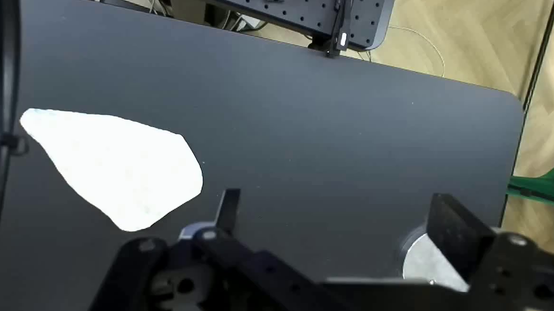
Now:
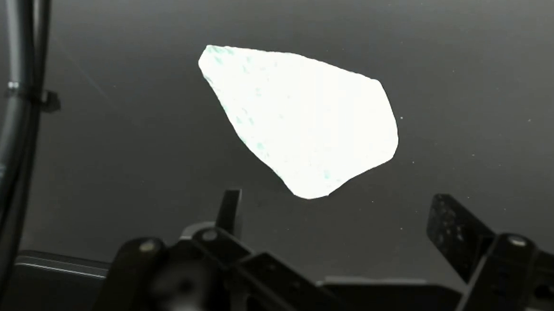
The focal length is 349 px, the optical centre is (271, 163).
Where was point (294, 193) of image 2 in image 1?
[121, 228]
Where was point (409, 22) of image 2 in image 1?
[197, 93]
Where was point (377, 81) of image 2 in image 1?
[180, 135]
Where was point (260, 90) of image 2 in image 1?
[83, 143]
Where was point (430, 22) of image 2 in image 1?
[211, 93]
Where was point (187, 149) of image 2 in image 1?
[13, 197]
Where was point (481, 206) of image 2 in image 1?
[269, 223]
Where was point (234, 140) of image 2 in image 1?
[63, 186]
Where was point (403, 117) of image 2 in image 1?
[205, 161]
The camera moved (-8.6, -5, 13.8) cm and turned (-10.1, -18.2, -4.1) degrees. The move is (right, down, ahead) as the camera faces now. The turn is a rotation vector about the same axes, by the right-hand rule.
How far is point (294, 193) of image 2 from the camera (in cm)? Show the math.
Match in image 1: (121, 228)
Lens distortion: small
With the camera's turn undone = (121, 228) rotated by (10.1, 18.2, 4.1) degrees = (240, 157)
Parallax in x = 240 - 294 = -54 px
Pixels from centre = 240 - 271 = -31 px
Depth = (focal length · move right - pixels from centre · move ahead) / parallax = (349 · (-8.6) - (-31) · 13.8) / (-54) = (-3001.4 - (-427.8)) / (-54) = -2573.6 / (-54) = 47.7 cm
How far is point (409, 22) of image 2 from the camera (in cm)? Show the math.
Match in image 1: (197, 93)
Lens distortion: small
With the camera's turn undone = (197, 93) rotated by (10.1, 18.2, 4.1) degrees = (316, 26)
Parallax in x = 316 - 409 = -93 px
Pixels from centre = 316 - 271 = 45 px
Depth = (focal length · move right - pixels from centre · move ahead) / parallax = (349 · (-8.6) - 45 · 13.8) / (-93) = (-3001.4 - 621) / (-93) = -3622.4 / (-93) = 39.0 cm
